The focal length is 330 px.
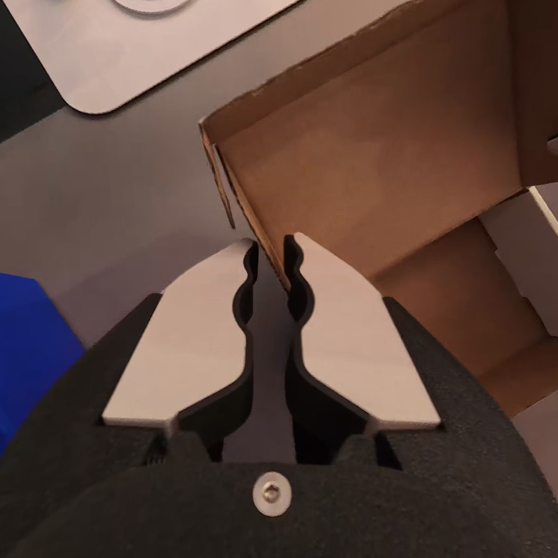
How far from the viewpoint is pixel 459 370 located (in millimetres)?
75

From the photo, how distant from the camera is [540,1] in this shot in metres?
0.136

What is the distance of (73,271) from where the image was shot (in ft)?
0.784

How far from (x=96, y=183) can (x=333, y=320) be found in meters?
0.231

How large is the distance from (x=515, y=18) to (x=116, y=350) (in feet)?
0.694

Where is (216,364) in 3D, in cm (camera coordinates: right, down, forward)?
(-1.4, 1.9, 7.5)

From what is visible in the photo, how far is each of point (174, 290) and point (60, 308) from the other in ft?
0.628

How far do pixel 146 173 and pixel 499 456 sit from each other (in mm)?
254

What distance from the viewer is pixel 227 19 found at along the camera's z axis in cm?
24.4

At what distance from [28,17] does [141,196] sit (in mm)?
167

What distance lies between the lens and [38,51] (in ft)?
0.792

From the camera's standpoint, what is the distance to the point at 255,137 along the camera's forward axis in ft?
0.486

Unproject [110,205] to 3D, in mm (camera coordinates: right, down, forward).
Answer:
(-125, -55, 241)

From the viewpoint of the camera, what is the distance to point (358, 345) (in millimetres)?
81

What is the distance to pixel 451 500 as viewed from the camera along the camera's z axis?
0.169 ft

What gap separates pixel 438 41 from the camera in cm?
15.0

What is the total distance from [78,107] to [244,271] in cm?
23.2

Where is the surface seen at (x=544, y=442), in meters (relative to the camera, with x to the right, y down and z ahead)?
(0.184, 0.112, 0.236)
